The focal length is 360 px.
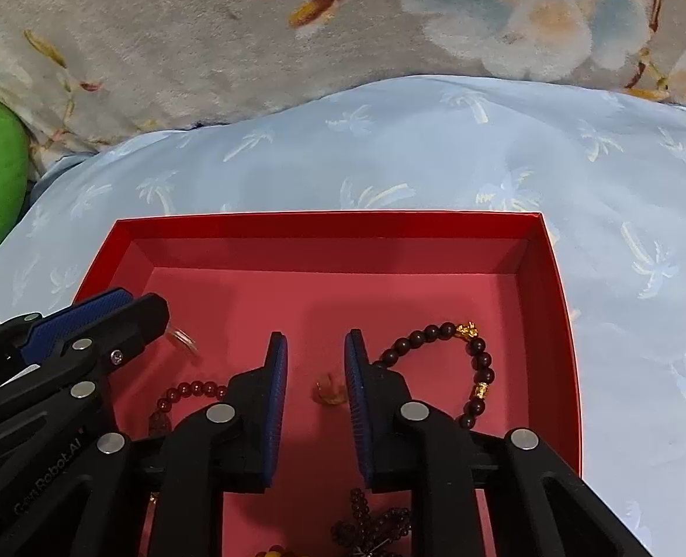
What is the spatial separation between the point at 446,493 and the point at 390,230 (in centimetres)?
13.0

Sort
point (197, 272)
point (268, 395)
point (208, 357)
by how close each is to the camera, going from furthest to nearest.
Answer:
point (197, 272), point (208, 357), point (268, 395)

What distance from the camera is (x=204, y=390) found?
172 mm

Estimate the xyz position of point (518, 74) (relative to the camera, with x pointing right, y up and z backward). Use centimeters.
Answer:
(16.0, 17.7, -25.7)

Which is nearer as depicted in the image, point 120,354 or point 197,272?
point 120,354

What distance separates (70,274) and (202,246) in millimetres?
143

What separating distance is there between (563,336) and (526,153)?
0.13m

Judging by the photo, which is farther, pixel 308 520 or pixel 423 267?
pixel 423 267

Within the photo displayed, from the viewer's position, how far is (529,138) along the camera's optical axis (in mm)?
201

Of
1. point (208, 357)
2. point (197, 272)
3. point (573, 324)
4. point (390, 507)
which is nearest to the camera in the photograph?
point (390, 507)

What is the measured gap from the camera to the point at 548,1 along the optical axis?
0.596 feet

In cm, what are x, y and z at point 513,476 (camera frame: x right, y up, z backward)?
(3.6, -4.2, -6.2)

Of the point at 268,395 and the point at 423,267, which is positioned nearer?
the point at 268,395

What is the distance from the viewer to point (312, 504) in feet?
0.46

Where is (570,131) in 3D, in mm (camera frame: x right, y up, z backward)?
(159, 97, -199)

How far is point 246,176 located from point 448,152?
0.462 feet

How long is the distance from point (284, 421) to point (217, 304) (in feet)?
0.27

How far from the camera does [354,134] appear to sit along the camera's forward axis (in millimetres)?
235

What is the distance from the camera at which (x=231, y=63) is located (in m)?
0.28

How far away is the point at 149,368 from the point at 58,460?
0.475 feet

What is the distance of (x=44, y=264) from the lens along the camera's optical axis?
0.25 m

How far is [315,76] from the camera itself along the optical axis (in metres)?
0.29

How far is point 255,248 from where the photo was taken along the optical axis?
19.6 centimetres
